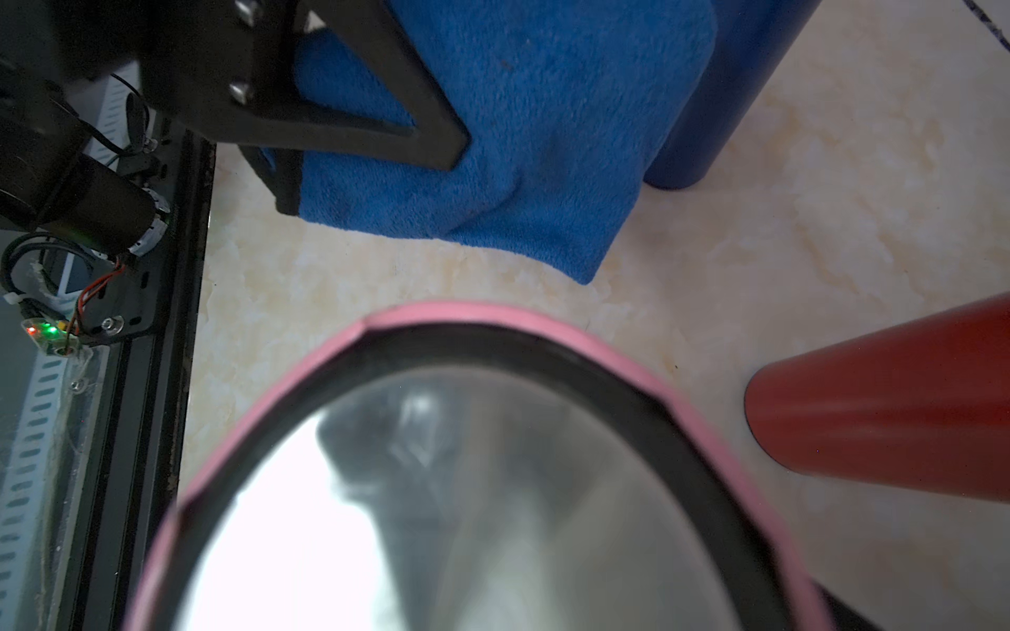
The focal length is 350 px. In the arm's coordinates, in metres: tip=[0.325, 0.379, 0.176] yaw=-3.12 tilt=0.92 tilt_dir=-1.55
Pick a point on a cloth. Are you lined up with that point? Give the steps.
Cloth: pixel (545, 138)
Spot straight below the gripper: (490, 496)
Error right in the picture ~ 0.015 m
Error up in the picture ~ 0.103 m
Picture right, in the arm's axes = (cos(yaw), sin(yaw)) = (cos(-3.12), sin(-3.12)) = (-1.000, -0.022)
Picture up, in the arm's axes = (-sin(yaw), cos(yaw)) = (0.022, -1.000)
Move = error right * picture right + error up * picture up = 0.015 * (-1.000, -0.022) + 0.103 * (0.022, -1.000) = (-0.013, -0.103) m
Target = tip + move = (0.325, 0.379) + (-0.013, -0.103) = (0.312, 0.276) m
Length of the move = sqrt((-0.013)**2 + (-0.103)**2) = 0.104 m
Lined up (within 0.02 m)? 0.104 >= 0.02, so no
